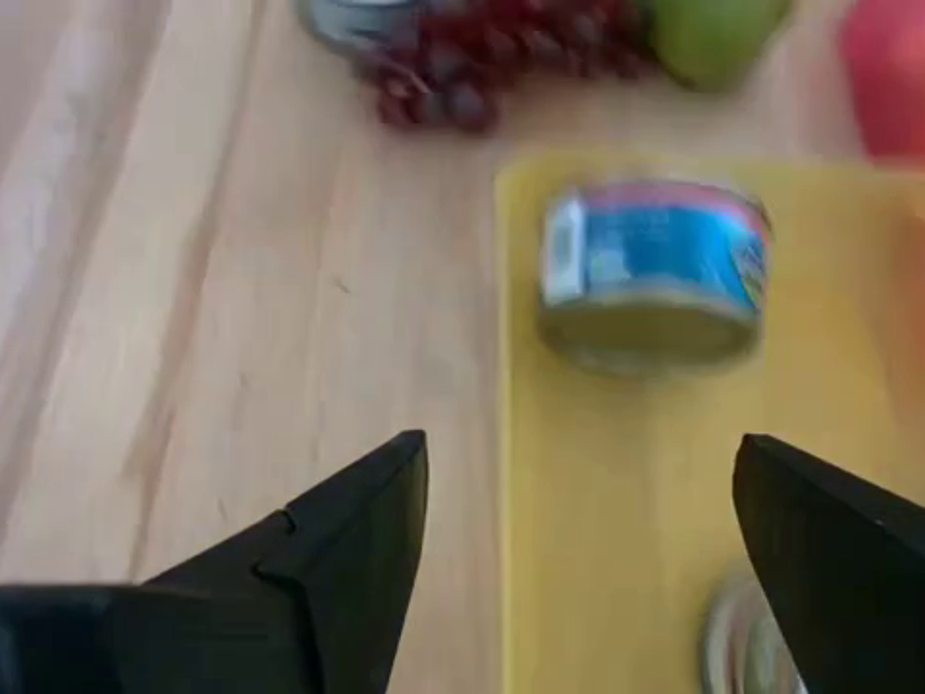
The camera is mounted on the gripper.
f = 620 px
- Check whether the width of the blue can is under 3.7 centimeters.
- no
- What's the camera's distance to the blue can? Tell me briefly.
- Around 19.1 centimeters.
